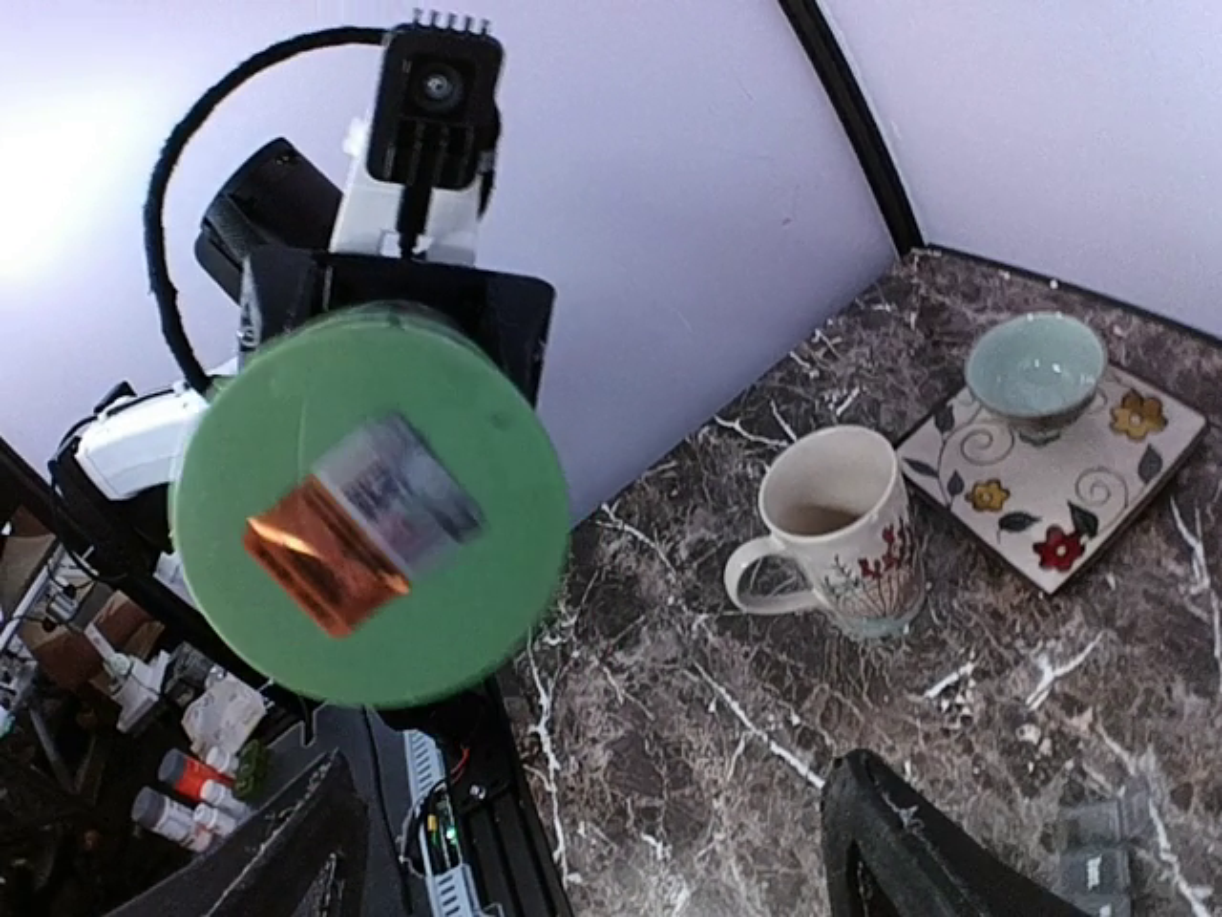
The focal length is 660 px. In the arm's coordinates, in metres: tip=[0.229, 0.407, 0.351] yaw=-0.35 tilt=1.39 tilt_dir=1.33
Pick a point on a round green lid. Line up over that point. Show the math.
Round green lid: pixel (354, 371)
Spot straight below the gripper: (595, 792)
Gap right in the image ≈ 0.013 m, ignoring height (the point only appears left of the landing spot because of the viewpoint)
Gap up in the image ≈ 0.014 m
Image right, in the arm's axes = (cos(yaw), sin(yaw)) = (cos(-0.35), sin(-0.35)) = (0.939, -0.343)
Image up, in the arm's axes = (-sin(yaw), cos(yaw)) = (0.343, 0.939)
Move = gap right · image right + gap up · image up = 0.013 · (0.939, -0.343) + 0.014 · (0.343, 0.939) = (0.017, 0.009) m
New position = tip + move = (0.229, 0.407) + (0.017, 0.009) = (0.246, 0.416) m
Length of the move = √(0.017² + 0.009²) = 0.019 m
Lined up to begin with (within 0.02 m)? 0.019 < 0.02, so yes
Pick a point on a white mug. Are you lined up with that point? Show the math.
White mug: pixel (833, 497)
Spot straight below the gripper: (595, 792)
Gap right in the image ≈ 0.043 m
Gap up in the image ≈ 0.279 m
Image right, in the arm's axes = (cos(yaw), sin(yaw)) = (cos(-0.35), sin(-0.35)) = (0.939, -0.343)
Image up, in the arm's axes = (-sin(yaw), cos(yaw)) = (0.343, 0.939)
Move = gap right · image right + gap up · image up = 0.043 · (0.939, -0.343) + 0.279 · (0.343, 0.939) = (0.136, 0.247) m
New position = tip + move = (0.229, 0.407) + (0.136, 0.247) = (0.365, 0.654) m
Length of the move = √(0.136² + 0.247²) = 0.282 m
Lined up (within 0.02 m)? 0.282 ≥ 0.02, so no
